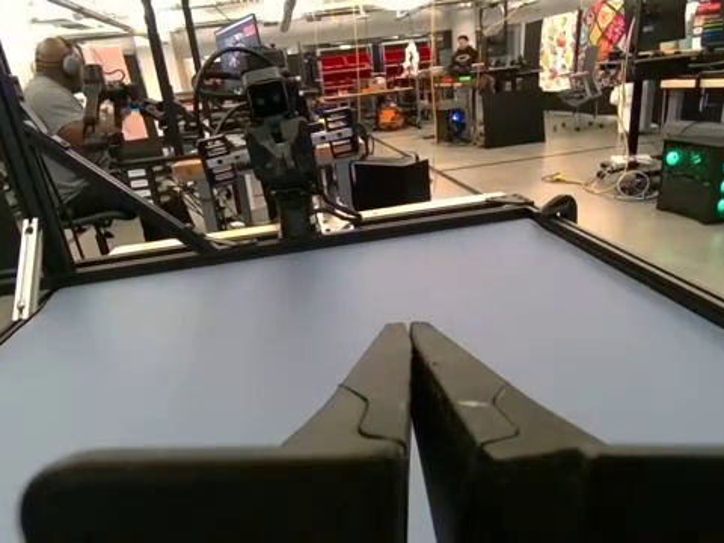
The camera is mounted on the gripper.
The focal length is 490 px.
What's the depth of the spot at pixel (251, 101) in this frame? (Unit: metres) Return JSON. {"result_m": 0.556}
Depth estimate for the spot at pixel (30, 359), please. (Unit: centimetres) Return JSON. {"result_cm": 51.3}
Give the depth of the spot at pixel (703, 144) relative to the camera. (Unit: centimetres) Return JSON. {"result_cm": 296.0}
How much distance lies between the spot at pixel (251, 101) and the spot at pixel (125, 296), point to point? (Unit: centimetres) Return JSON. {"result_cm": 31.4}
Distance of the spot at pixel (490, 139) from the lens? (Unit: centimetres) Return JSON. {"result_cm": 522.0}
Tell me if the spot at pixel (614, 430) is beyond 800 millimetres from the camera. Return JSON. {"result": false}
